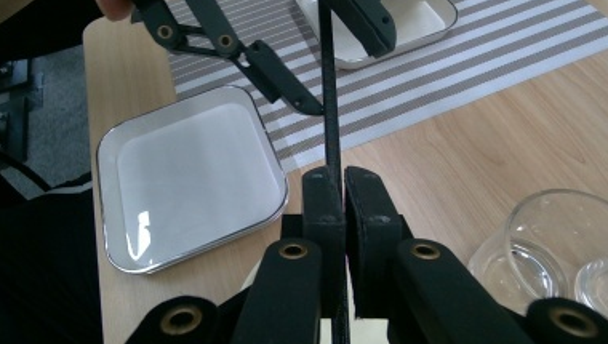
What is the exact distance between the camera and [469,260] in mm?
261

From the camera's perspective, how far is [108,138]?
1.081 feet

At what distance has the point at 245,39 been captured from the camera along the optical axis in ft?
1.318

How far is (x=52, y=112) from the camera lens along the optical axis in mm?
1273

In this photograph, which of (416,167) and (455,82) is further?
(455,82)

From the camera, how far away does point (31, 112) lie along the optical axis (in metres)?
1.282

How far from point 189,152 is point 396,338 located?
0.290 meters

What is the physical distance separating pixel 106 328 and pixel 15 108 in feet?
4.641

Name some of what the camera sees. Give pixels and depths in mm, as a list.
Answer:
- stick (332,104): 130 mm

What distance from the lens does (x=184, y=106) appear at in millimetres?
337

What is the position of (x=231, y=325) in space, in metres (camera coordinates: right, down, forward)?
(-0.013, 0.027, 0.061)

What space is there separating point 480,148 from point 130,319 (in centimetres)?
32.2

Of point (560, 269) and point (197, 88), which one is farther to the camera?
point (197, 88)

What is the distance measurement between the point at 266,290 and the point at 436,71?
346mm

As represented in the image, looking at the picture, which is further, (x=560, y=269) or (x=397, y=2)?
(x=397, y=2)

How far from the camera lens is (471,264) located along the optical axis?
0.834ft

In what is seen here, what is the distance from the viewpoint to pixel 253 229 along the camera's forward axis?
27.4cm

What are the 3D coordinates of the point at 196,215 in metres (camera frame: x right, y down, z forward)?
(-0.092, 0.037, 0.297)
